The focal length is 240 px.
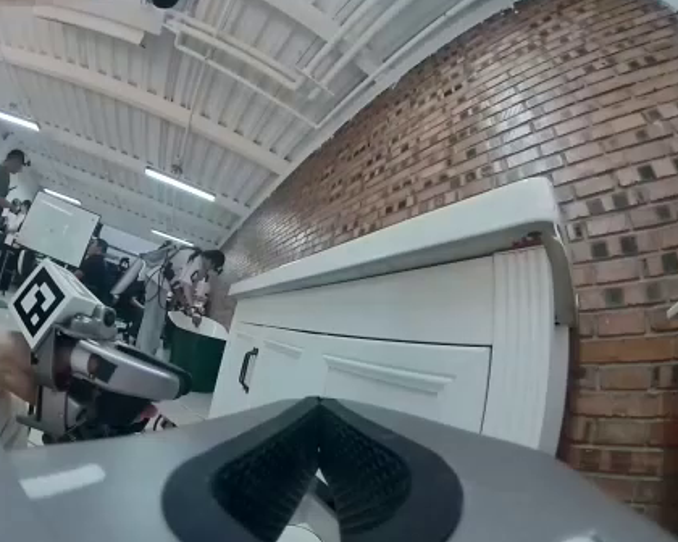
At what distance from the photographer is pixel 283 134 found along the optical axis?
2565 millimetres

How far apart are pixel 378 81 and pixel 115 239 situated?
5913mm

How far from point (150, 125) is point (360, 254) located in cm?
367.4

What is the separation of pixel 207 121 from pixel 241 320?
2.753 m

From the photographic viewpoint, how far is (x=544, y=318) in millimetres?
173

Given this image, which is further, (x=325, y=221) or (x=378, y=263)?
(x=325, y=221)

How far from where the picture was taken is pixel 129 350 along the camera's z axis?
199 mm

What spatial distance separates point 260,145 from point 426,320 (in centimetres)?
315.6

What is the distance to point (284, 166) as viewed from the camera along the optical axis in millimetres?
2932

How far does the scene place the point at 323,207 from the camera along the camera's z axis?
5.477 feet

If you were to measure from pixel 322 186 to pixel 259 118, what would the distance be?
55.71 inches

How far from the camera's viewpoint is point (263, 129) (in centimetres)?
253.7

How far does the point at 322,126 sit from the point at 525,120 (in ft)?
5.954

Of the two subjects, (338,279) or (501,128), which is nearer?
(338,279)

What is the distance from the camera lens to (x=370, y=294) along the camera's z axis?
0.359 meters

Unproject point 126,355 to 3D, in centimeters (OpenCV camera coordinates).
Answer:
(-19.7, 7.8, 17.2)

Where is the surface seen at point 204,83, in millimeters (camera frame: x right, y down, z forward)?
(-1352, -1968, 1950)

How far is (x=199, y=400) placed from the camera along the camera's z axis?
1493 millimetres

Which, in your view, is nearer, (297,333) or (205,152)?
(297,333)

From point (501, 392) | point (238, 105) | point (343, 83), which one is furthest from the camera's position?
point (238, 105)

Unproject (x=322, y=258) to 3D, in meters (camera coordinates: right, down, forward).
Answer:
(-0.030, -0.022, 0.432)

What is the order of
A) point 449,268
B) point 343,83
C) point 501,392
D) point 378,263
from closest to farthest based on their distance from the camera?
point 501,392, point 449,268, point 378,263, point 343,83

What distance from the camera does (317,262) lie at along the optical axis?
44.3 cm
